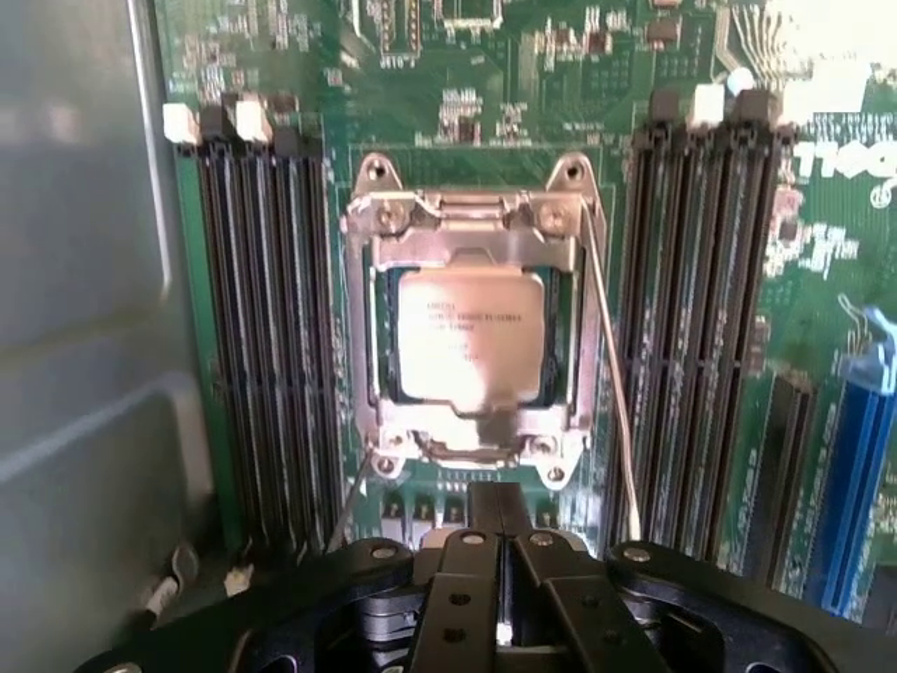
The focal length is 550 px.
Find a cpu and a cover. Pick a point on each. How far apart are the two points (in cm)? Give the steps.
Cpu: at (470, 338), depth ≈ 16.2 cm
Cover: at (463, 216), depth ≈ 15.5 cm
Difference in the image plane ≈ 3.4 cm
Depth difference = 16.2 − 15.5 = 0.7 cm
Total distance = √(difference in the image plane² + depth difference²) = √(3.4² + 0.7²) = 3.5 cm
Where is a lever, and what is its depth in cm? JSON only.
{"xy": [617, 396], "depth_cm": 16.6}
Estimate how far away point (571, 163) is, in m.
0.153
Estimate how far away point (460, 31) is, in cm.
14.7
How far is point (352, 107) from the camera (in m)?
0.155
